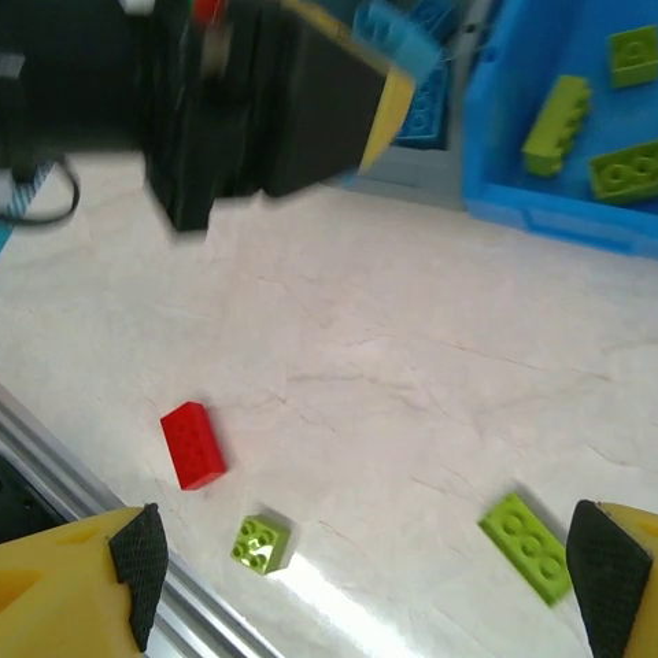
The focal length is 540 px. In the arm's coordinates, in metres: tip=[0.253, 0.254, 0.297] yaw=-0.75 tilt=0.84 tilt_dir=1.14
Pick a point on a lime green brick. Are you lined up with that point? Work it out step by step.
Lime green brick: at (520, 535)
Where the gripper would land, going straight down: (508, 516)
Error right in the image ~ 0.006 m
Error up in the image ~ -0.012 m
Image right, in the arm's axes = (cos(yaw), sin(yaw)) = (cos(-0.75), sin(-0.75)) = (0.732, -0.682)
Image up, in the arm's axes = (-sin(yaw), cos(yaw)) = (0.682, 0.732)
Move = error right * image right + error up * image up = 0.006 * (0.732, -0.682) + (-0.012) * (0.682, 0.732) = (-0.004, -0.013) m
Goal = tip + move = (0.253, 0.254) + (-0.004, -0.013) = (0.249, 0.241) m
Length of the move = sqrt((-0.004)**2 + (-0.013)**2) = 0.014 m
Lined up (within 0.02 m)? 0.014 < 0.02, so yes
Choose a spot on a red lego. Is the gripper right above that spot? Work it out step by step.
Red lego: at (191, 439)
Where the gripper would land, going straight down: (508, 516)
Error right in the image ~ -0.240 m
Error up in the image ~ 0.059 m
Image right, in the arm's axes = (cos(yaw), sin(yaw)) = (cos(-0.75), sin(-0.75)) = (0.732, -0.682)
Image up, in the arm's axes = (-sin(yaw), cos(yaw)) = (0.682, 0.732)
Move = error right * image right + error up * image up = -0.240 * (0.732, -0.682) + 0.059 * (0.682, 0.732) = (-0.135, 0.207) m
Goal = tip + move = (0.253, 0.254) + (-0.135, 0.207) = (0.118, 0.461) m
Length of the move = sqrt((-0.135)**2 + 0.207**2) = 0.247 m
Lined up (within 0.02 m)? 0.247 >= 0.02, so no
